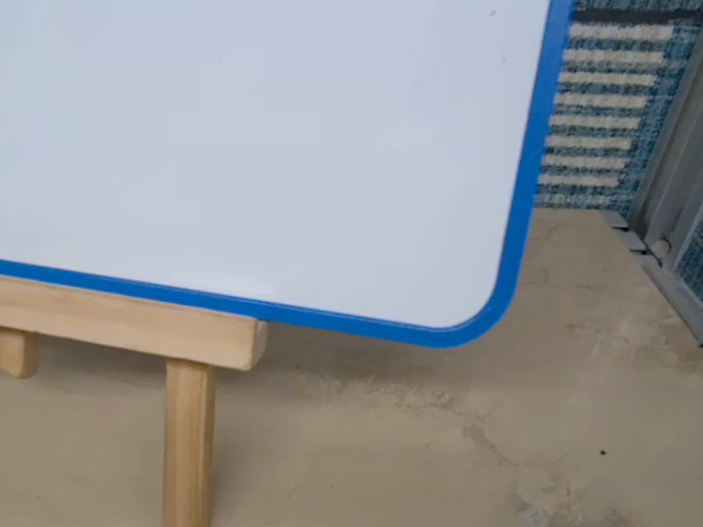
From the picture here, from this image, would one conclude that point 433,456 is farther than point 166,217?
Yes

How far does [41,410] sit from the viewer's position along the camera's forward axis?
0.868 ft

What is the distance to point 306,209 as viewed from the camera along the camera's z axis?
19.3cm

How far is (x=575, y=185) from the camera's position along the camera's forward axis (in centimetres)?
51.3

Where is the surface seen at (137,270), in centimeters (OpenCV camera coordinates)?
(-7.1, 0.2, 19.9)

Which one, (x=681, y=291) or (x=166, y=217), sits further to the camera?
(x=681, y=291)

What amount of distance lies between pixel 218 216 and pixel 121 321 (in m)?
0.043

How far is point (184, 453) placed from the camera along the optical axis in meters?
0.211

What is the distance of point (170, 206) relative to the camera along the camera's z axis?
0.643ft

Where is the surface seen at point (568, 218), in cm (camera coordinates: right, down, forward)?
(14.1, -2.6, 46.3)

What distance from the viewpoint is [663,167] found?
490 mm

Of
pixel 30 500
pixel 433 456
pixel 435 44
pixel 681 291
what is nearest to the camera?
pixel 435 44

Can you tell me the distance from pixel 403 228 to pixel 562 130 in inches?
13.22

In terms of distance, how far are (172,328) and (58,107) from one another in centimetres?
7.6

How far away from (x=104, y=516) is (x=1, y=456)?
0.057 metres

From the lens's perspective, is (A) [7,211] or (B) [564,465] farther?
(B) [564,465]

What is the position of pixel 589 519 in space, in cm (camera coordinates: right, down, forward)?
(9.2, 9.6, 26.0)

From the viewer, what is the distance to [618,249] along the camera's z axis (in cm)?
43.4

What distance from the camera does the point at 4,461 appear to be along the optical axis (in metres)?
0.239

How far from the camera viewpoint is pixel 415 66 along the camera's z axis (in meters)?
0.187

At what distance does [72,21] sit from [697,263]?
0.451 m

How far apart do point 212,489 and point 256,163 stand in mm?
127

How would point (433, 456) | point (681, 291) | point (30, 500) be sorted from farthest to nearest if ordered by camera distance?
point (681, 291), point (433, 456), point (30, 500)
